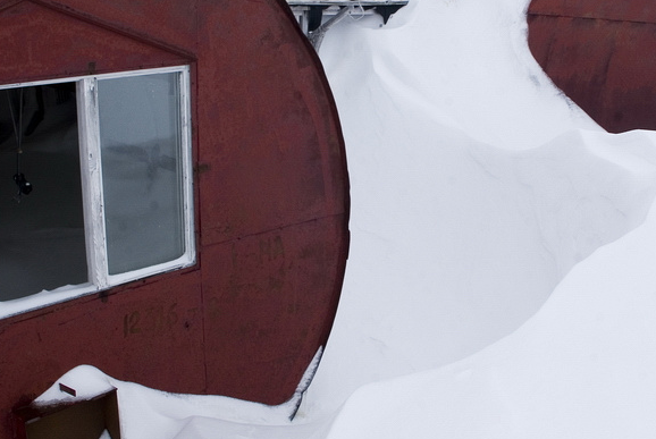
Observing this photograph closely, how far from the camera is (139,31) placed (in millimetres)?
4242

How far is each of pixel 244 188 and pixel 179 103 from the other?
696mm

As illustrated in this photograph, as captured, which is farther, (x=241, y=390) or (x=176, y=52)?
(x=241, y=390)

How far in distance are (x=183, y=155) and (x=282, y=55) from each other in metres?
0.91

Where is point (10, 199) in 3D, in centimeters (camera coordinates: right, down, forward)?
(-265, -17, 669)

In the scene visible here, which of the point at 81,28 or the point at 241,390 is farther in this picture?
the point at 241,390

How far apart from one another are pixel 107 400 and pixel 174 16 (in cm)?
219

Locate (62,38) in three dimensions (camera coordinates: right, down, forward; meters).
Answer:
(-1.33, -0.92, 3.98)

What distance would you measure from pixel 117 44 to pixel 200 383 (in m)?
2.18

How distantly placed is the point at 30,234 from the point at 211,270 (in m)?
1.86

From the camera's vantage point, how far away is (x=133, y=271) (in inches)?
180

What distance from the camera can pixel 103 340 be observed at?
14.9ft

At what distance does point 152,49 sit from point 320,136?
4.40 ft

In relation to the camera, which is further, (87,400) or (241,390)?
(241,390)

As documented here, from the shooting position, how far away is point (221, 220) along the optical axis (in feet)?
16.0

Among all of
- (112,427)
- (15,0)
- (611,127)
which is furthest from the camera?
(611,127)

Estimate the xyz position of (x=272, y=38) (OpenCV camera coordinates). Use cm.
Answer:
(-34, -112, 482)

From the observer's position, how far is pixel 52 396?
4.35 metres

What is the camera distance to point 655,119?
312 inches

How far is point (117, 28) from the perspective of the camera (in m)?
4.14

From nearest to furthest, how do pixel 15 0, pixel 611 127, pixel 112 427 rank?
pixel 15 0, pixel 112 427, pixel 611 127

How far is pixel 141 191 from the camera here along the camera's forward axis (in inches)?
176

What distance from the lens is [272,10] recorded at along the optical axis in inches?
188
